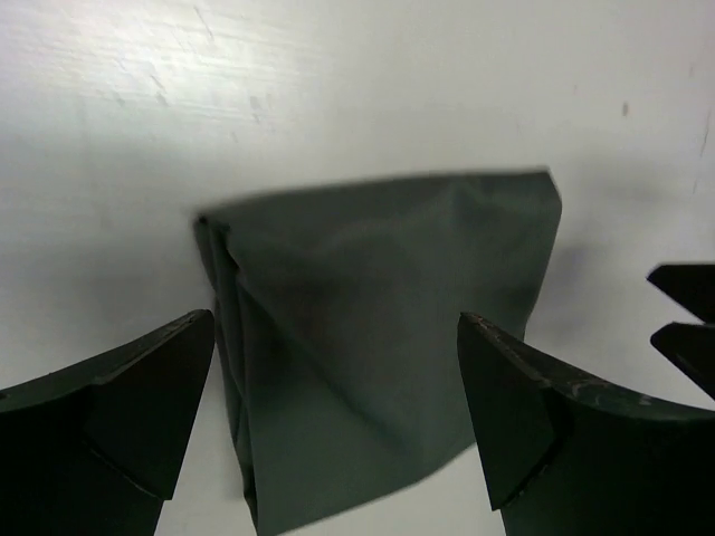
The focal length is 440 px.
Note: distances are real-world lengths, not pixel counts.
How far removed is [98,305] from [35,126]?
8.3 centimetres

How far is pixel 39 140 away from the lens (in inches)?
7.12

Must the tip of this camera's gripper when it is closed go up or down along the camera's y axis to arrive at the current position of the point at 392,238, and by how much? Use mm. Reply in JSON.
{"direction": "up", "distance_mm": 36}

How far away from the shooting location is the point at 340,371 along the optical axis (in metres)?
0.263

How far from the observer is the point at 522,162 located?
0.950ft

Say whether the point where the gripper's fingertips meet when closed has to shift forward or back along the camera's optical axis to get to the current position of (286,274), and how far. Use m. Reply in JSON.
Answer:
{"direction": "forward", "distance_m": 0.083}

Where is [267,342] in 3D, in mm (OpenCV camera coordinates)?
(-45, 38, 241)

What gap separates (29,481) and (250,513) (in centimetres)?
25.2

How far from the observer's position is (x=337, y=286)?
0.821 feet

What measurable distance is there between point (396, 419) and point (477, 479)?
0.464 feet

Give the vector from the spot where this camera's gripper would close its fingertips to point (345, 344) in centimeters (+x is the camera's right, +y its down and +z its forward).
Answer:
(0.3, 2.6, 11.2)

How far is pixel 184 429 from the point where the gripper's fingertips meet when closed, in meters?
0.056

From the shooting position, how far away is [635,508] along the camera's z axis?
0.197 ft

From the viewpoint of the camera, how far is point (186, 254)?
219 millimetres

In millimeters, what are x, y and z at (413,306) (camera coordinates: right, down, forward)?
(41, 22, 277)

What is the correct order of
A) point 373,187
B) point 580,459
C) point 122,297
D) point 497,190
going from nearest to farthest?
point 580,459, point 122,297, point 373,187, point 497,190

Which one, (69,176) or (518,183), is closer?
(69,176)

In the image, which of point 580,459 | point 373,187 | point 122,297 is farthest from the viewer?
point 373,187

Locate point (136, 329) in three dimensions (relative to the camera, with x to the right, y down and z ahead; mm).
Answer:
(-107, 29, 220)

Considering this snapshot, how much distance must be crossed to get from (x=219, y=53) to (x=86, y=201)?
9.0cm

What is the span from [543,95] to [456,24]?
0.080m

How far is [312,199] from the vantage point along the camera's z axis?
23.5 cm

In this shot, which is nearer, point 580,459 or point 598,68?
point 580,459

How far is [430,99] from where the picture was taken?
249mm

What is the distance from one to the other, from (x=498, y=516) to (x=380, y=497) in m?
0.235

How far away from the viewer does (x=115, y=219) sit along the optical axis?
0.661ft

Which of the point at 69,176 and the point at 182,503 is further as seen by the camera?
the point at 182,503
